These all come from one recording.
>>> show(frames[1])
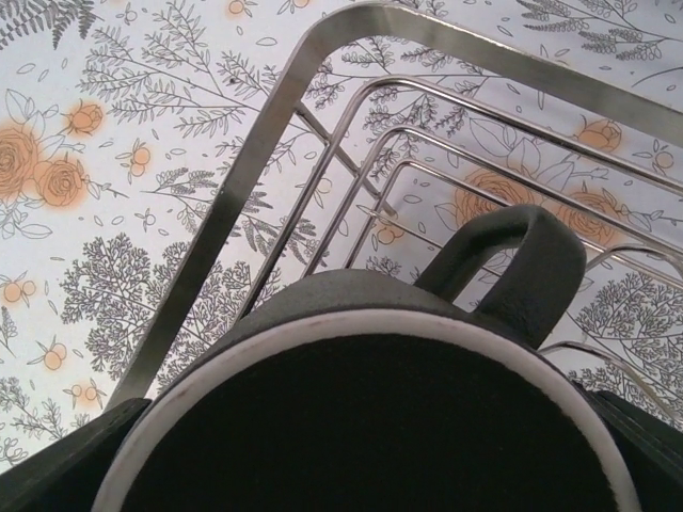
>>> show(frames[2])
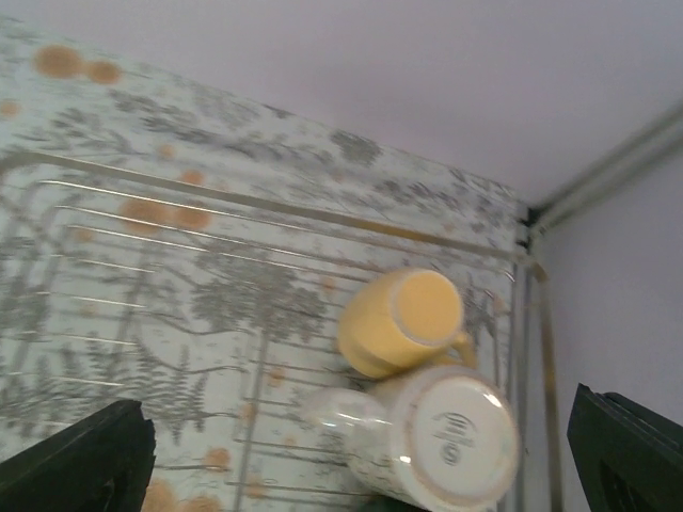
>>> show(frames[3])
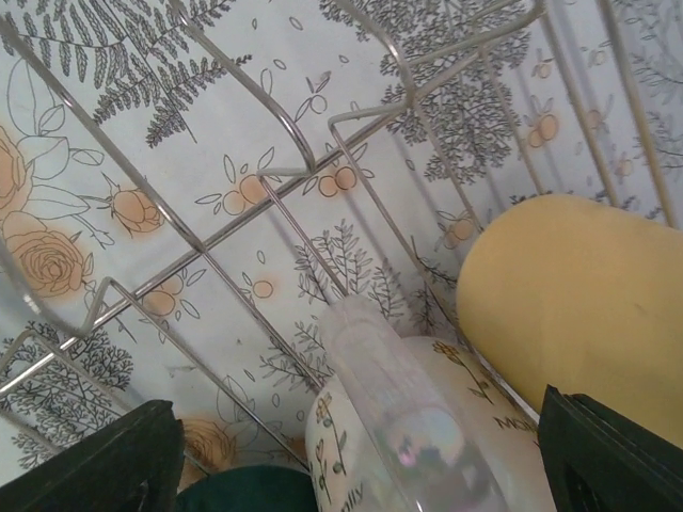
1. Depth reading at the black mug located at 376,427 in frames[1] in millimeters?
66 millimetres.
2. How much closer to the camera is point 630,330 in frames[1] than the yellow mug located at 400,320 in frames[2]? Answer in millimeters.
107 millimetres.
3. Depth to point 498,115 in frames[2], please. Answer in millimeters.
436 millimetres.
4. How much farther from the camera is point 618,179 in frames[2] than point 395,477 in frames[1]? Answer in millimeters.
373 millimetres.
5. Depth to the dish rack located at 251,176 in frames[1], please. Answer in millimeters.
125 millimetres.
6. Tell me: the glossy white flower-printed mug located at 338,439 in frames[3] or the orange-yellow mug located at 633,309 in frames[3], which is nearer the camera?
The orange-yellow mug.
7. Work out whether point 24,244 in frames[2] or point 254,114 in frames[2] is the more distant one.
Point 254,114 in frames[2].
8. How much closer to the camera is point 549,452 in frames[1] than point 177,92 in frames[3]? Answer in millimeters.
104 millimetres.
